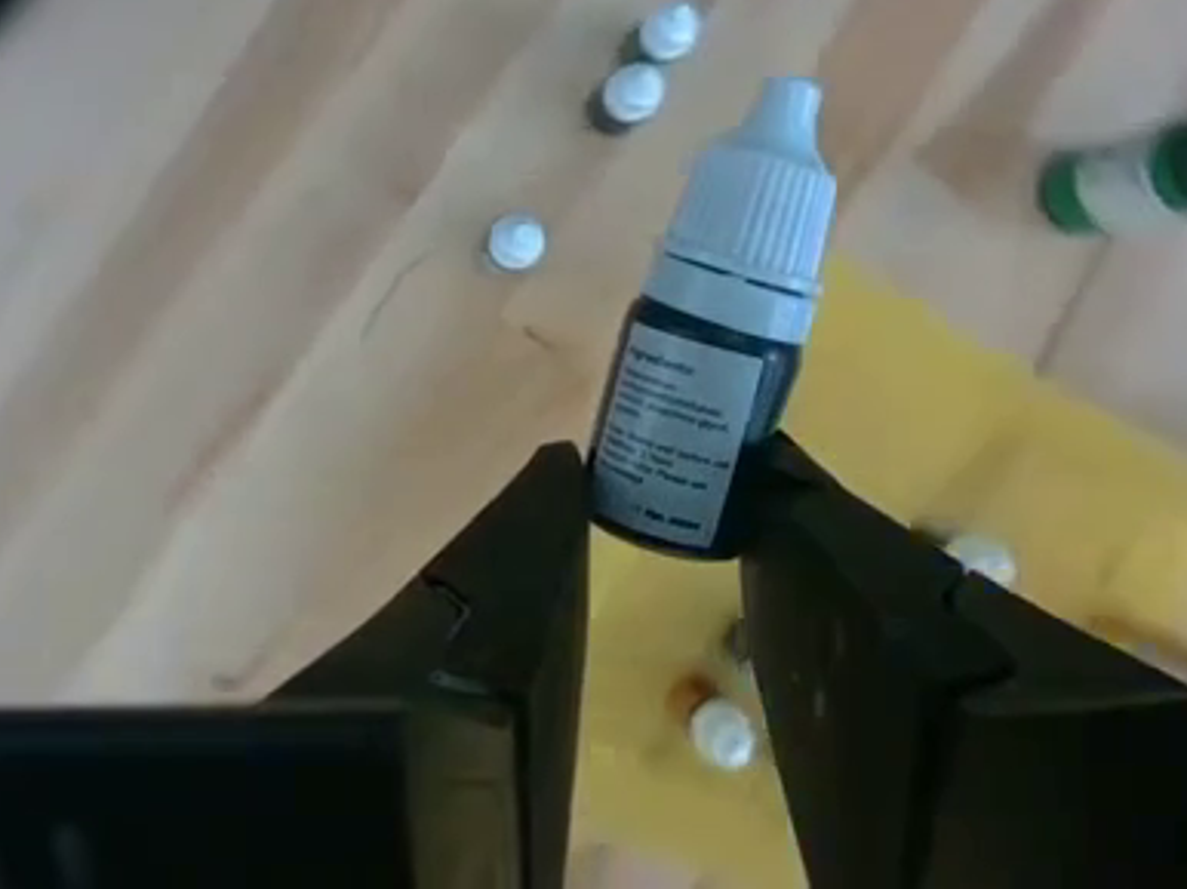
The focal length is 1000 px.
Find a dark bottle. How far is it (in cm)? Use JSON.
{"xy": [718, 321], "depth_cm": 9.8}
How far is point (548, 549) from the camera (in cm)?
7.9
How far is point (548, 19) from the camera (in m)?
0.359
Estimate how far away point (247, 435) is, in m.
0.334
